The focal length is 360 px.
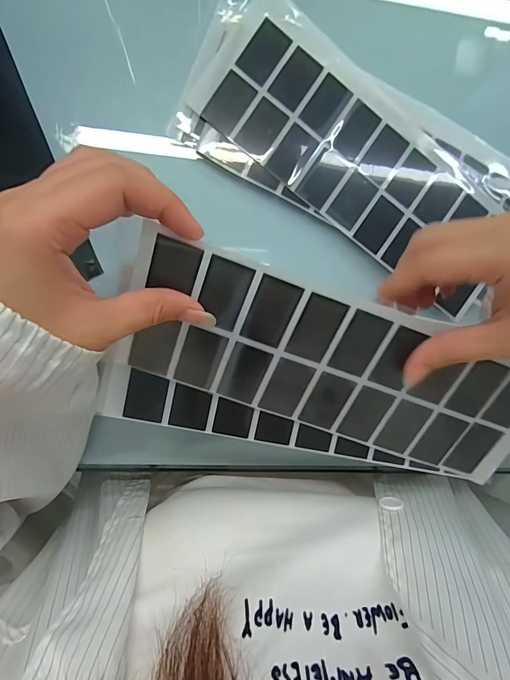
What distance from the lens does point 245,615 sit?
0.171m

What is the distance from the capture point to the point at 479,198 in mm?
297

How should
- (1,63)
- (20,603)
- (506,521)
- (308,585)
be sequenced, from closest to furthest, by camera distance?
(308,585) → (20,603) → (1,63) → (506,521)

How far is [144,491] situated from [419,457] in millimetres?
211

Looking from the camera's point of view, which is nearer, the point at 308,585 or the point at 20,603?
the point at 308,585

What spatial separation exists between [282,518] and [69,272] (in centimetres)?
19.9

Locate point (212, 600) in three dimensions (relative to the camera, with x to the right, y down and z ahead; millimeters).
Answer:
(-20, 126, 170)

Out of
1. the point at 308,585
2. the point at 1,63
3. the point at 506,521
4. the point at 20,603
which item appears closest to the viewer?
the point at 308,585

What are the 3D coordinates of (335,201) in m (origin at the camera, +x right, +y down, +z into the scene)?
(0.064, -0.108, 0.290)

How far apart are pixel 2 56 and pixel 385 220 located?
0.975ft

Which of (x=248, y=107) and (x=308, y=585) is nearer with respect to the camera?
(x=308, y=585)

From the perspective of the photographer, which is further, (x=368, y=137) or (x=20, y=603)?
(x=368, y=137)

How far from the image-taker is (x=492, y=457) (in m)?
0.251

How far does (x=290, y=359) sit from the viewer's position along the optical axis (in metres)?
0.223

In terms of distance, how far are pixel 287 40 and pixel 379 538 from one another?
357mm

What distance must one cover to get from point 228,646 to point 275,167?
29.8cm

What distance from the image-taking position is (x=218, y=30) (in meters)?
0.278

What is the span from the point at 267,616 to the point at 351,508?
0.106 metres

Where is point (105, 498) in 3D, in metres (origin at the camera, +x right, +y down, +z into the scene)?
(-0.119, 0.127, 0.288)

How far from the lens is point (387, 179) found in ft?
0.961

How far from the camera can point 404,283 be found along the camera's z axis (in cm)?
20.7

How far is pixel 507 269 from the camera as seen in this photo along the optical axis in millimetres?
170

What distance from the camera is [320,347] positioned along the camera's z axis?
221 mm
